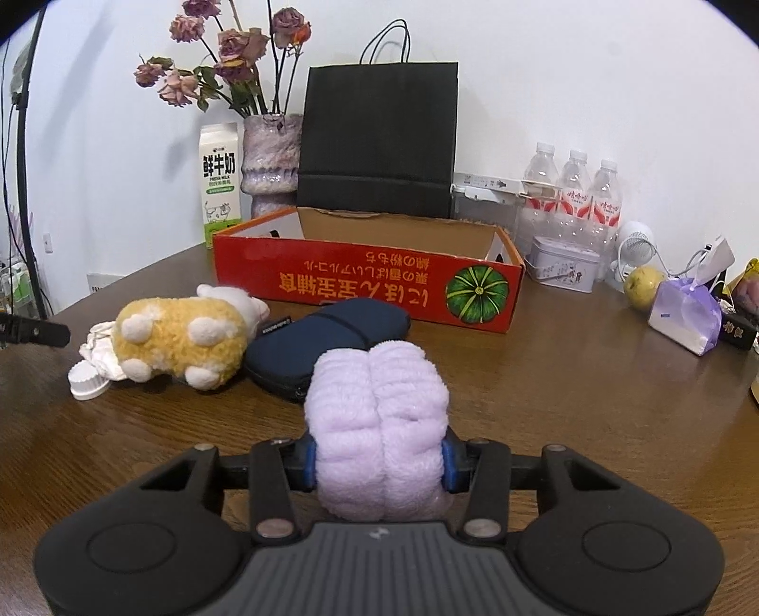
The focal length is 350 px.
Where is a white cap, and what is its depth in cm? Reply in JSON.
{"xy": [88, 376], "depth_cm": 19.9}
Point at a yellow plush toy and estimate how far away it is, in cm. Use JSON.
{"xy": [183, 338], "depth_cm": 20.0}
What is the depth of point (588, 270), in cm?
46.7
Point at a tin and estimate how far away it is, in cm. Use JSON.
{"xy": [565, 268], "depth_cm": 47.1}
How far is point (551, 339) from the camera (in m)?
0.33
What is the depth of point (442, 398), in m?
0.12
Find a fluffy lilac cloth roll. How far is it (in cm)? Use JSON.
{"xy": [377, 417], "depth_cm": 11.4}
